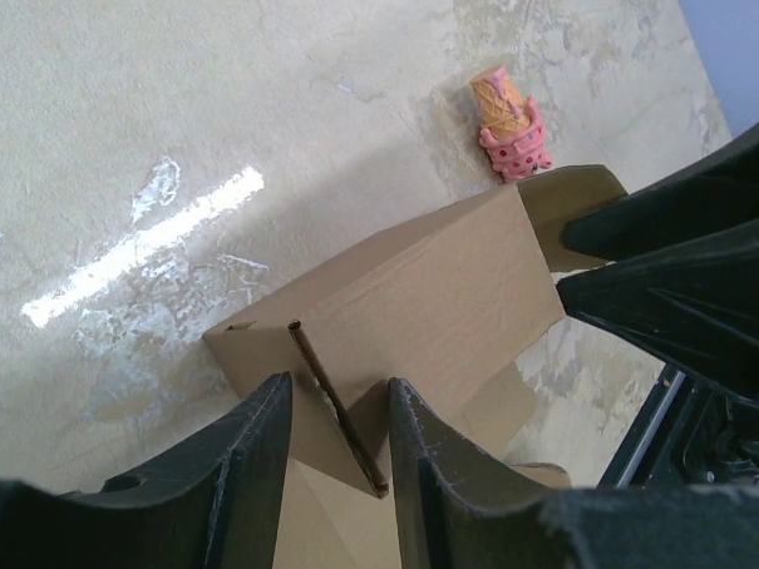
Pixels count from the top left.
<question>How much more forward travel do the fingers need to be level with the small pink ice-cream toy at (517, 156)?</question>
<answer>187mm</answer>
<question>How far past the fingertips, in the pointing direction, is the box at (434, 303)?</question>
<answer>27mm</answer>
